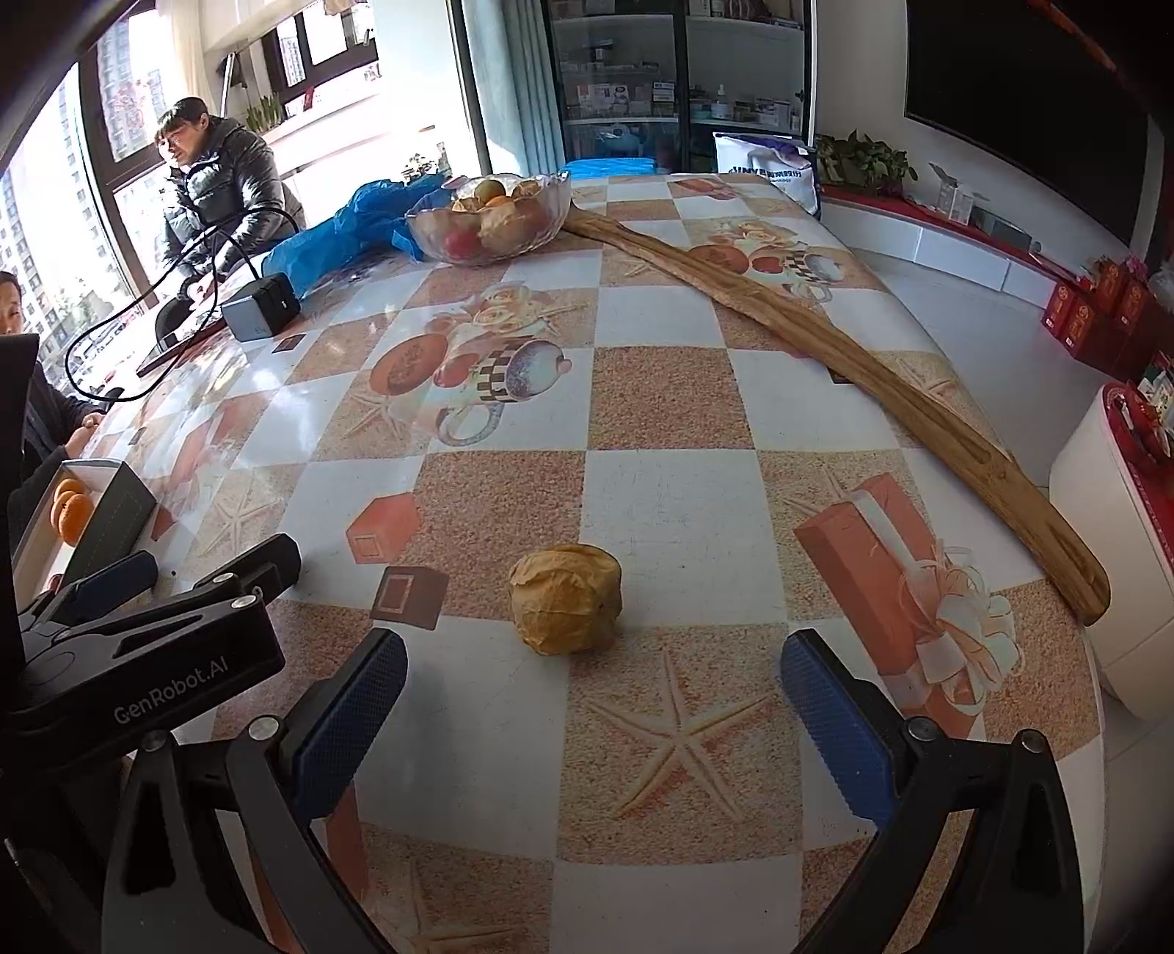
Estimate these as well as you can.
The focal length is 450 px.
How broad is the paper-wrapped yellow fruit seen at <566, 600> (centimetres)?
2.7 centimetres
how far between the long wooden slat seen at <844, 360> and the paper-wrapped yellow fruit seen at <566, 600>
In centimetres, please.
15.8 centimetres
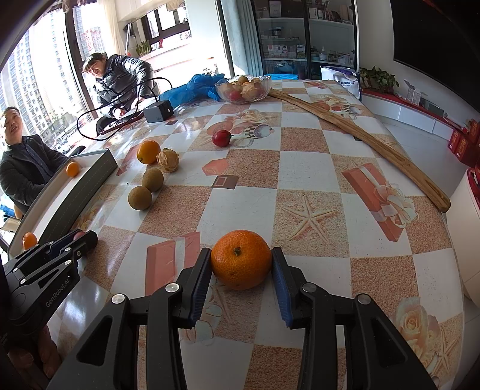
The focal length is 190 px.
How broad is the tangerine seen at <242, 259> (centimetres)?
3.5 centimetres
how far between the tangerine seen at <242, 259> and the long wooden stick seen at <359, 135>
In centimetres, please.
23.2 centimetres
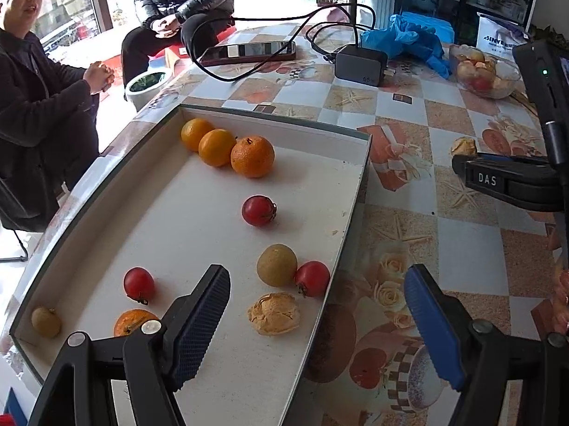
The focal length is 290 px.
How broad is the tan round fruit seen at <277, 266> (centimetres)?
2.5 centimetres
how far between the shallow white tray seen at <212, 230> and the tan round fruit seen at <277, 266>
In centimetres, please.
7.2 centimetres
